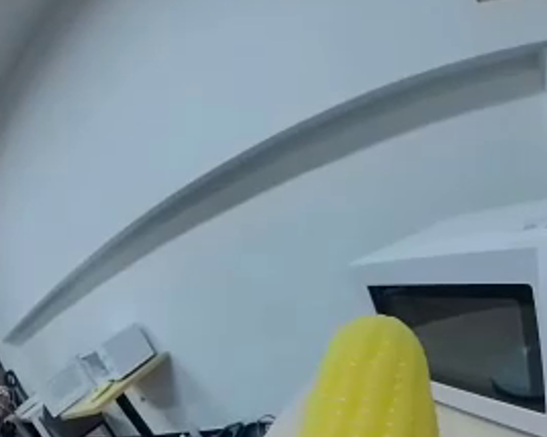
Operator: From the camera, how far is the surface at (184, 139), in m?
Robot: 1.490 meters
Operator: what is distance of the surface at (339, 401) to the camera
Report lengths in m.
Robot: 0.073 meters
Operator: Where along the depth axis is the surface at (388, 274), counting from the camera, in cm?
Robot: 40.1 centimeters
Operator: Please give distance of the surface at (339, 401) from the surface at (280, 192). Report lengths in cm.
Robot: 140.4 centimeters
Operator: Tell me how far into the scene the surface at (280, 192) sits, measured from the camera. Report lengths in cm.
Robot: 146.6 centimeters
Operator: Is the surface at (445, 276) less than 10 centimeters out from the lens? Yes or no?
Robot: no
